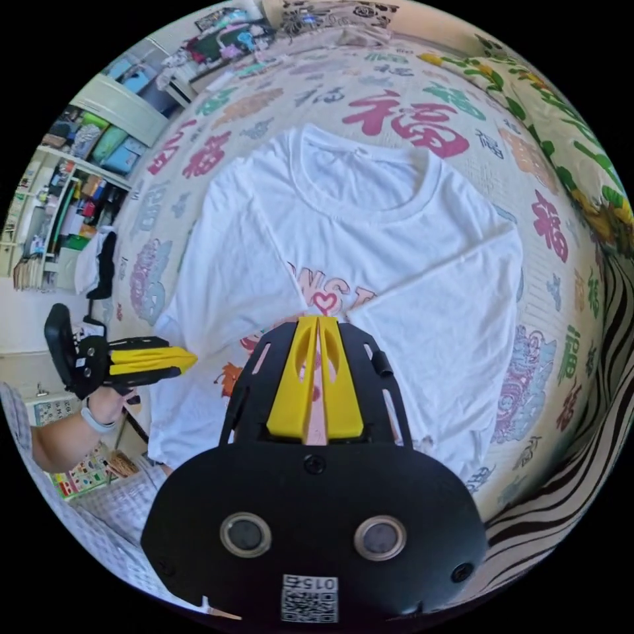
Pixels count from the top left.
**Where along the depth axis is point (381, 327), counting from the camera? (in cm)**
17.8 centimeters

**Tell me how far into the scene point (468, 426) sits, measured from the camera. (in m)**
0.159 meters

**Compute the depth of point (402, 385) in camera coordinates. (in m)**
0.177 meters

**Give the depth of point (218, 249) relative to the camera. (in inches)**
8.7 inches

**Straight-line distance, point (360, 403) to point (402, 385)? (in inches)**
5.3 inches

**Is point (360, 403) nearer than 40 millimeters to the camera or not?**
nope

